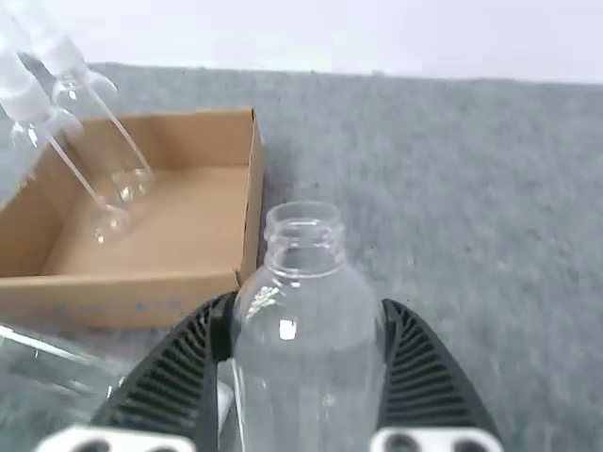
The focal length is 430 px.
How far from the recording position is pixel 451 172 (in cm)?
29.9

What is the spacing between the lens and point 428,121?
33.4 centimetres

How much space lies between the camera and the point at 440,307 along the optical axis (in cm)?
24.1

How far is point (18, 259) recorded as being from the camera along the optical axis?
286mm

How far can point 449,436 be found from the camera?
7.4cm

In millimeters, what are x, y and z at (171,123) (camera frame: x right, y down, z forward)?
(-92, -74, 311)

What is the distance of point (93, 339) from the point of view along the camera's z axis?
0.264 meters

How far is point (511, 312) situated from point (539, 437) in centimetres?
6.3

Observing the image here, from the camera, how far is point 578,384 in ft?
0.684

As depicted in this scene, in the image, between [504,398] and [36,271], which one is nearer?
[504,398]

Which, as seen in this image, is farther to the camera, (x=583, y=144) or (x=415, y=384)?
(x=583, y=144)

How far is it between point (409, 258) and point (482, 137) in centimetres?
12.2

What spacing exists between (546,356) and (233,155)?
0.243 meters

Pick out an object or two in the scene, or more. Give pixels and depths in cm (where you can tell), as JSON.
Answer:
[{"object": "cardboard box", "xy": [161, 221], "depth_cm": 31.3}, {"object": "upright clear bottle", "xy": [301, 301]}]

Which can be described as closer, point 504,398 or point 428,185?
point 504,398

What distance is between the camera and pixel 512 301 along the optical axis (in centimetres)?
23.7

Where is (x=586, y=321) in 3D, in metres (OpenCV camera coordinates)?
(0.152, 0.050, 0.225)

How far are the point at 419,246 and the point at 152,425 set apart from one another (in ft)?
0.704
